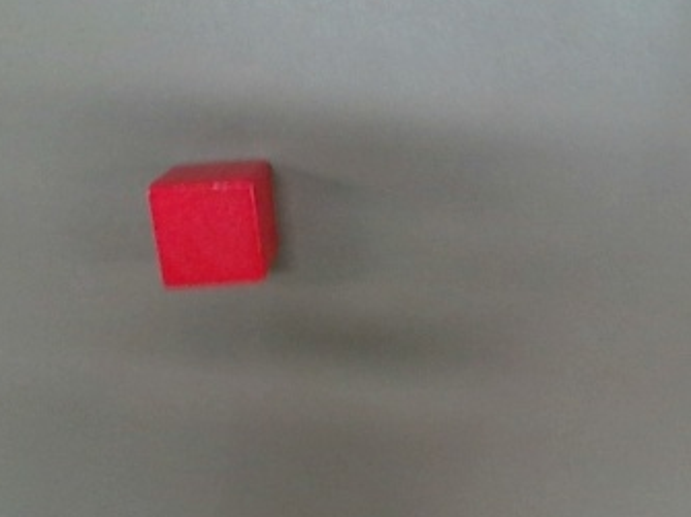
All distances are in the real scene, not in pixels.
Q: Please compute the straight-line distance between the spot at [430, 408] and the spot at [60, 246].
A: From the spot at [430, 408] to the spot at [60, 246] it is 8.6 inches.
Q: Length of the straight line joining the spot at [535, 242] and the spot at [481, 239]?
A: Straight-line distance, the spot at [535, 242] to the spot at [481, 239]: 1.1 inches.
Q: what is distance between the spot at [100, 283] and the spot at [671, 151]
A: A string stretched from the spot at [100, 283] to the spot at [671, 151] would measure 11.9 inches.
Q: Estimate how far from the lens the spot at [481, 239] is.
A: Relative to the camera, the spot at [481, 239] sits at a depth of 16.3 inches.
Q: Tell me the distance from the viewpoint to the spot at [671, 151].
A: Looking through the camera, the spot at [671, 151] is about 15.6 inches away.
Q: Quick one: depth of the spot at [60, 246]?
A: From the viewpoint of this photo, the spot at [60, 246] is 16.7 inches away.
